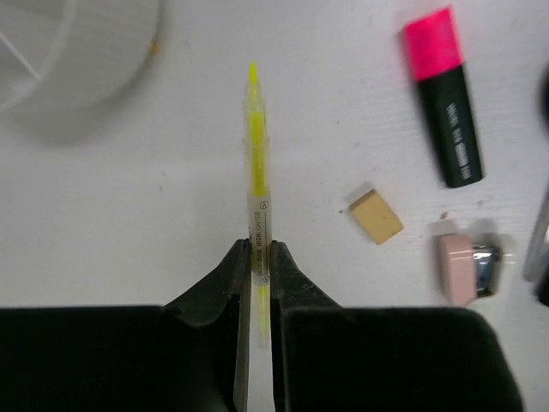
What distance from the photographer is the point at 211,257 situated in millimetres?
272

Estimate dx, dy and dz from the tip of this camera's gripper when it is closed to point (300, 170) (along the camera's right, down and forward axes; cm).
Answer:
(2.3, -4.5, 8.8)

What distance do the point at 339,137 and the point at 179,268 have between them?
0.544ft

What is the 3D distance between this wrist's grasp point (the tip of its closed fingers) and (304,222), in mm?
104

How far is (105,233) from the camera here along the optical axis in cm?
28.0

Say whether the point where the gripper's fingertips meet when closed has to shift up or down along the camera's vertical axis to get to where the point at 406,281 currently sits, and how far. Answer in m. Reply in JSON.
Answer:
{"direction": "down", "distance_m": 0.037}

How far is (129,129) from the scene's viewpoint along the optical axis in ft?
0.810

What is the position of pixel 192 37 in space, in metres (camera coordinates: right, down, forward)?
(-0.056, -0.114, 0.220)

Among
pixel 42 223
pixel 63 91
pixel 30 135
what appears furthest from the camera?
pixel 42 223

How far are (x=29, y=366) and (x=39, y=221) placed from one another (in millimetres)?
314

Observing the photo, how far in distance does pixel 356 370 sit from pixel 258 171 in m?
0.099

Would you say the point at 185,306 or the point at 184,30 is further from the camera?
the point at 184,30

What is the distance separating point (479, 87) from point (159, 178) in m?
0.226

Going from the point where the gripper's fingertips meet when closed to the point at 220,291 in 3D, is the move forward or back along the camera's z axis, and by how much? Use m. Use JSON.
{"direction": "back", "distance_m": 0.061}

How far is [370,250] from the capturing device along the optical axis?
0.818ft

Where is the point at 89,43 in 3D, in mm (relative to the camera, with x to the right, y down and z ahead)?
(-87, -78, 154)

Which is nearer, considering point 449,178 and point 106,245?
point 449,178

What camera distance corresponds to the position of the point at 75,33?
0.144m

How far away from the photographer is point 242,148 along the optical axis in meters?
0.239

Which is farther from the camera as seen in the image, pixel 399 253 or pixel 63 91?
pixel 399 253

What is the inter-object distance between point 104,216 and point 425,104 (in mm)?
253

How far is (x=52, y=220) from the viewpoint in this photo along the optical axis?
284 millimetres

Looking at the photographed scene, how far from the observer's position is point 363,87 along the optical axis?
214 millimetres

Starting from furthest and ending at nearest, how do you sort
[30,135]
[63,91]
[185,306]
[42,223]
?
[42,223]
[30,135]
[63,91]
[185,306]

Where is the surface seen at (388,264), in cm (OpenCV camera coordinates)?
(8.3, 4.0, 25.1)

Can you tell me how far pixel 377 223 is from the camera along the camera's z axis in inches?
9.07

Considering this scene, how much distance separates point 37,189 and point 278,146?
20.6 centimetres
